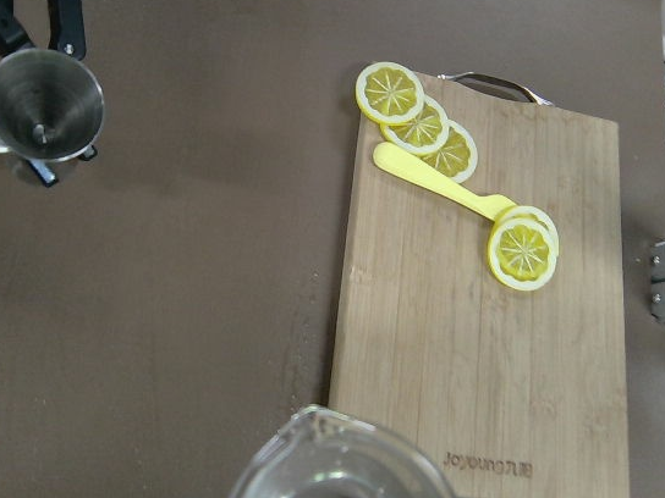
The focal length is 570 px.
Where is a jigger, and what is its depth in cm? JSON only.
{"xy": [40, 105], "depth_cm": 25.9}
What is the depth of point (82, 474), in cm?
36.9
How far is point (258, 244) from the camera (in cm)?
43.4
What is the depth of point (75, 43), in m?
0.273
